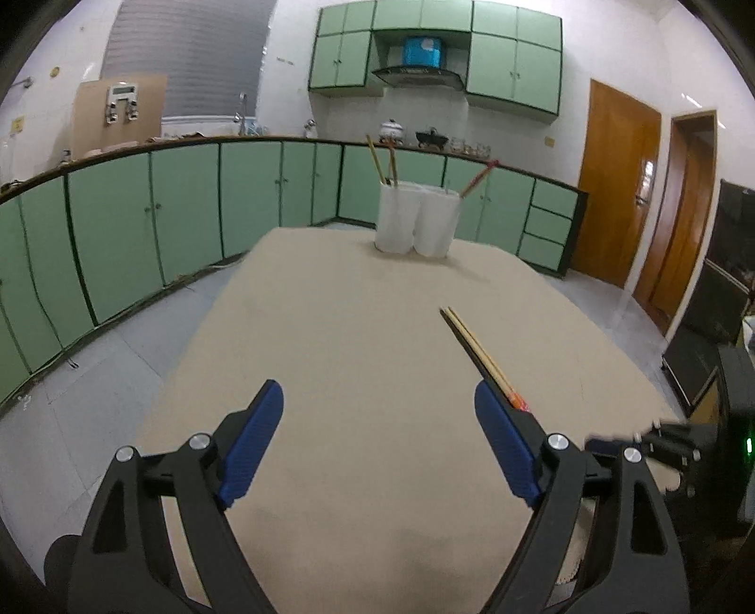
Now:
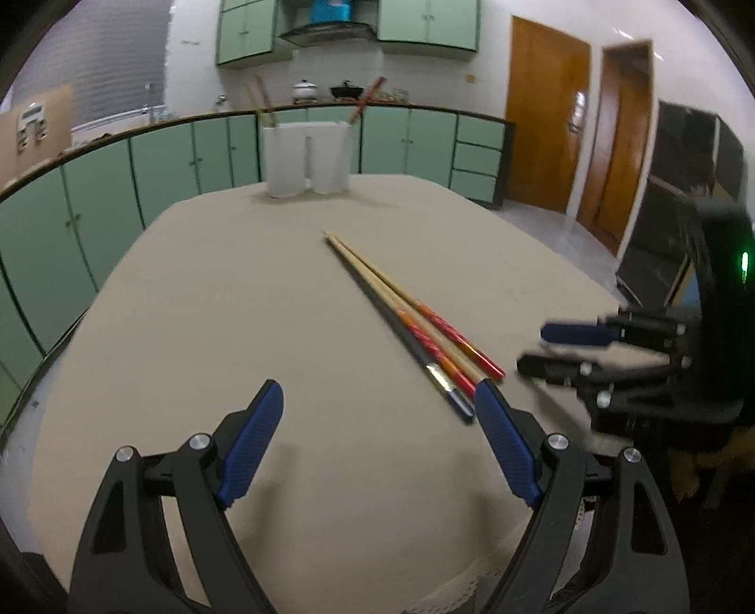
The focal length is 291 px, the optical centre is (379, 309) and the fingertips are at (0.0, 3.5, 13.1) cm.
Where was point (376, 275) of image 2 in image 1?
[486, 357]
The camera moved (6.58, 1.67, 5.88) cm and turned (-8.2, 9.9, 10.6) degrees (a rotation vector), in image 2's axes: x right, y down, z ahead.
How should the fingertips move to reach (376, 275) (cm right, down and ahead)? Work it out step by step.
Same point in image 1: (486, 357)
Lens distortion: too large to triangulate
Estimated depth ~ 25.4 cm
Right of the camera = (x - centre x) * depth / focal length = (376 - 379) * 25.4 / 291 = -0.3 cm
Down from the camera = (y - centre y) * depth / focal length = (275 - 309) * 25.4 / 291 = -3.0 cm
Offset = (right, down, depth) - fingertips = (-0.3, -3.0, 25.4) - (0.0, 3.5, 13.1) = (-0.3, -6.5, 12.3) cm
Between the fingers? no
